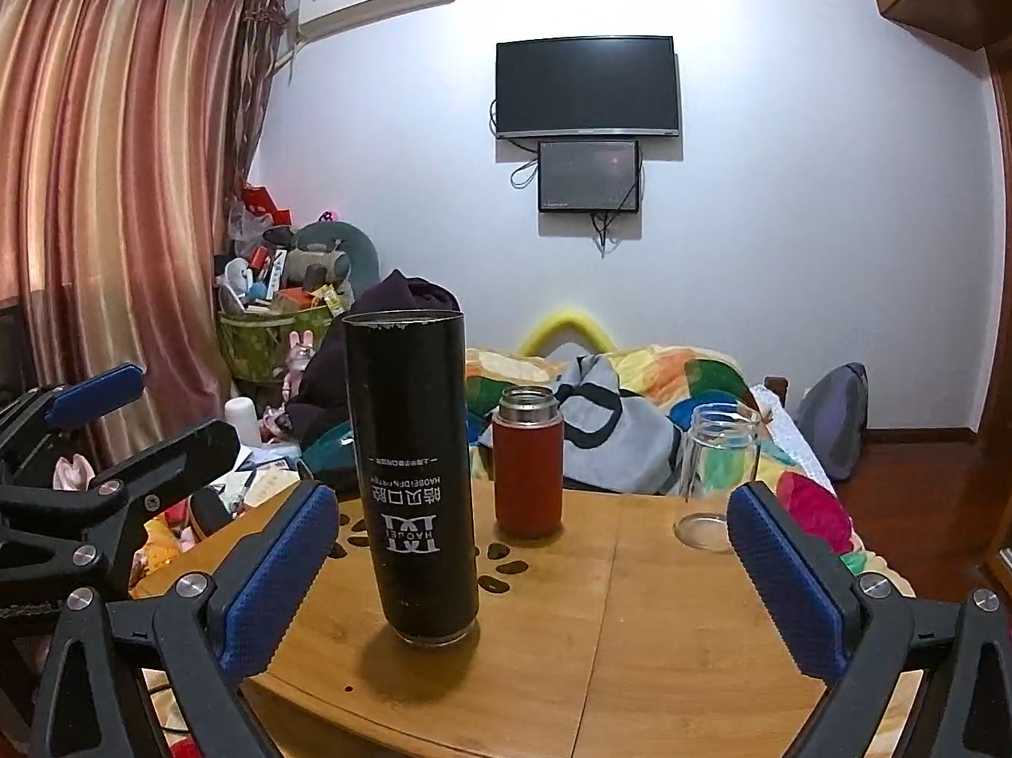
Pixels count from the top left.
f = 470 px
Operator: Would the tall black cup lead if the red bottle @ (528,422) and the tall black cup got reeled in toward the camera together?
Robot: yes
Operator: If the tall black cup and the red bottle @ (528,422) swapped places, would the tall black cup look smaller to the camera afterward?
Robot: yes
